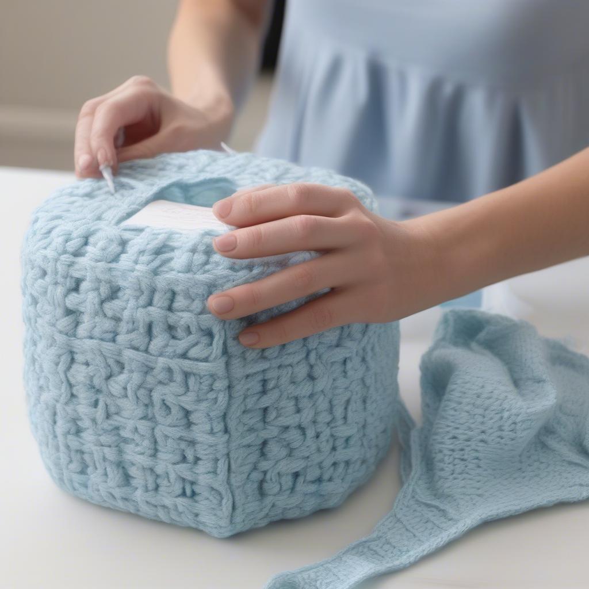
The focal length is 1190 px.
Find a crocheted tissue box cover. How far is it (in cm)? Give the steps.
Position in the image: (187, 363)
Edges: (37, 210), (335, 505)
Apparent size = √((335 - 37)² + (505 - 210)²) = 419 px
Physical size ≈ 24.0 cm
Distance = focal length · physical size / apparent size = 1190 · 24.0 / 419 = 68.2 cm
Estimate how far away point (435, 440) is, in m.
0.74
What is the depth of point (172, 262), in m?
0.66
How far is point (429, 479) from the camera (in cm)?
73.9
